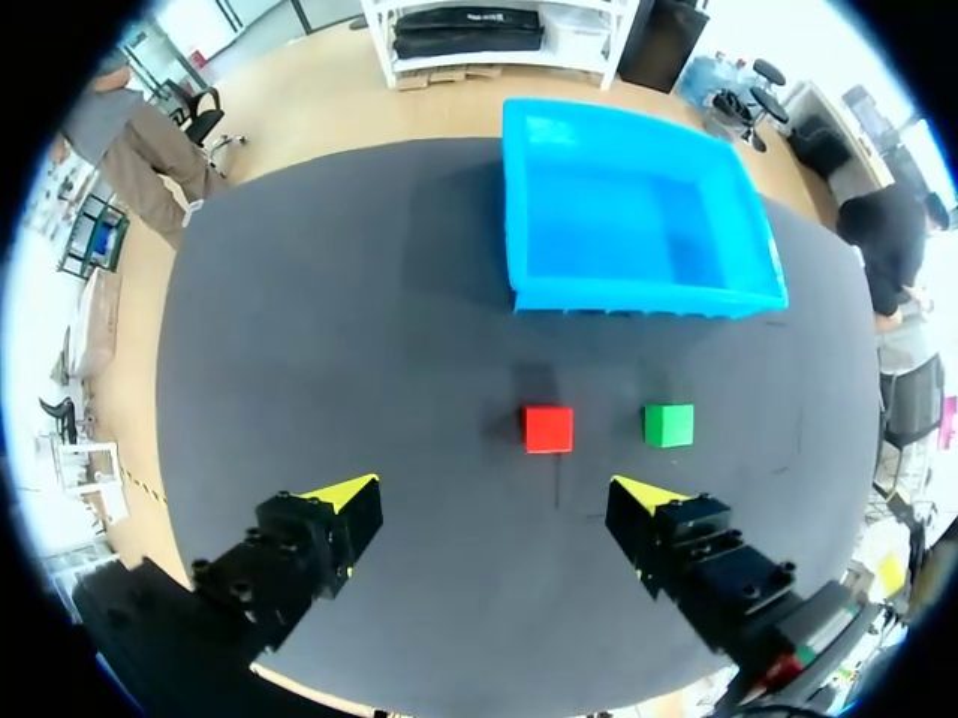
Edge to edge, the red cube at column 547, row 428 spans 34 millimeters.
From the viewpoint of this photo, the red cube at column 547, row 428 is 198 millimeters away.
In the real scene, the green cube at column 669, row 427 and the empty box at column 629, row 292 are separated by 102 millimeters, point to point.
